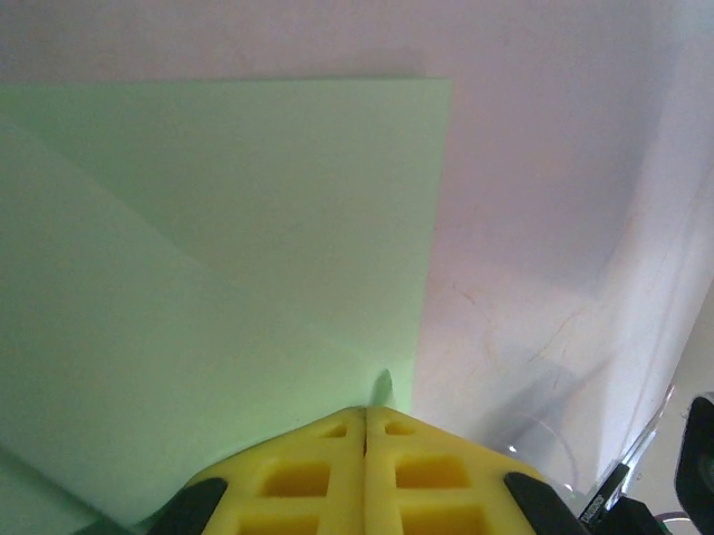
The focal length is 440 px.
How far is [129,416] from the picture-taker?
0.057 m

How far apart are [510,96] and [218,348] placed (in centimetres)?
7.7

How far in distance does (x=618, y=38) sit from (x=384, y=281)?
0.101m

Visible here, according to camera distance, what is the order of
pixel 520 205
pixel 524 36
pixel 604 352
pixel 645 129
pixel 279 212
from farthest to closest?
pixel 604 352 > pixel 645 129 > pixel 520 205 > pixel 524 36 > pixel 279 212

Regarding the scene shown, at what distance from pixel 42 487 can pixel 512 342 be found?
122 mm

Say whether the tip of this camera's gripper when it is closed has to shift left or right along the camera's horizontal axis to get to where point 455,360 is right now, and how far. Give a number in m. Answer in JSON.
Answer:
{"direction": "right", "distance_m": 0.024}

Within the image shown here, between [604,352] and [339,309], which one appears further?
[604,352]

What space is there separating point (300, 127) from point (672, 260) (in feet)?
1.016

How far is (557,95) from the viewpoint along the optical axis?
0.350 feet

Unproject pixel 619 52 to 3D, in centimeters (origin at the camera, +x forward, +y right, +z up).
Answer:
(12.4, 7.5, 6.1)

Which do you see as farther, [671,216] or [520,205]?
[671,216]

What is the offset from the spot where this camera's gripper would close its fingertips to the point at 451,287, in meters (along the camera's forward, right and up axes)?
(0.008, 0.020, 0.030)

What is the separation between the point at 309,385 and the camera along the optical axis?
79 mm

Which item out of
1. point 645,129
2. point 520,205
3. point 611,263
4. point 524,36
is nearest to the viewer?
point 524,36

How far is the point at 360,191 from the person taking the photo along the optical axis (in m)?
0.072

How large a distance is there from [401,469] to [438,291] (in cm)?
4.1

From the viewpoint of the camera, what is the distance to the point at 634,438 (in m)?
0.464

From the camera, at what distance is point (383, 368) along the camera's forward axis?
9.3cm

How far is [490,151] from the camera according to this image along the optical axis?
9.4 cm

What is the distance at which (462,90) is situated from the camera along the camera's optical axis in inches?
3.19

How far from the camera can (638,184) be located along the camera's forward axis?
0.585 feet

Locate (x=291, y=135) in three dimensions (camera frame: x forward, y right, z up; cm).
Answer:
(5.9, -0.9, 1.8)

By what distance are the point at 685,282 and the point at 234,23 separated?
1.394ft

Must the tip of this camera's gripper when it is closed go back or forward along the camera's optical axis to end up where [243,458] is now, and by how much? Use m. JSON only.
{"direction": "back", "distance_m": 0.024}

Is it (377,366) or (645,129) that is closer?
(377,366)

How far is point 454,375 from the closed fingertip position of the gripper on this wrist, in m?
0.035

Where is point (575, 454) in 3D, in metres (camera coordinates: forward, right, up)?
(0.272, 0.136, -0.117)
